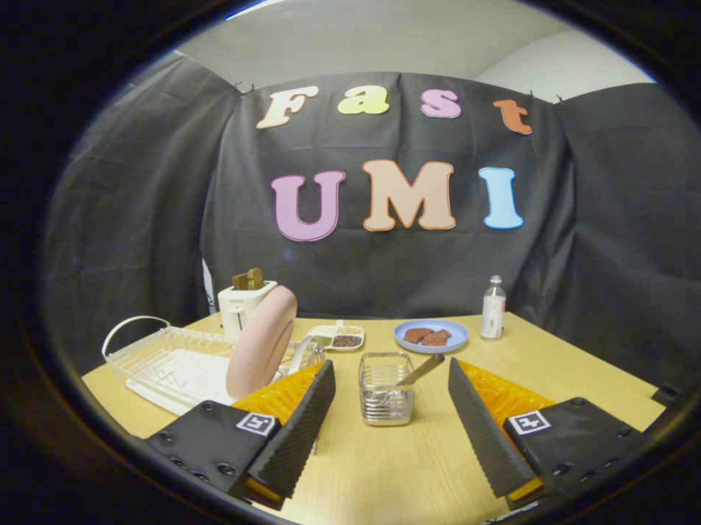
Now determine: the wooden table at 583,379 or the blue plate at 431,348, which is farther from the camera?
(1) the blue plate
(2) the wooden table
1
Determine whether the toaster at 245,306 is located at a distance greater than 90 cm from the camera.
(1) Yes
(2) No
2
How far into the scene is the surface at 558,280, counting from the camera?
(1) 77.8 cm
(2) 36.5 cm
1
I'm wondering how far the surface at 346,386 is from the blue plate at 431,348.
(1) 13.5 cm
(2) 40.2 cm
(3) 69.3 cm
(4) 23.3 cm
4
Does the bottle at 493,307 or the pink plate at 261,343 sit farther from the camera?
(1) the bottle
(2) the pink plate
1
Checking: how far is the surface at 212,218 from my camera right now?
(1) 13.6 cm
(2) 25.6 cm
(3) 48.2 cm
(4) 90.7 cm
4
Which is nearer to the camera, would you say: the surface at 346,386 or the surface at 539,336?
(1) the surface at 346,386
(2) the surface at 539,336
1
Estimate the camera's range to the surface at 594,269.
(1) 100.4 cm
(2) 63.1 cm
2
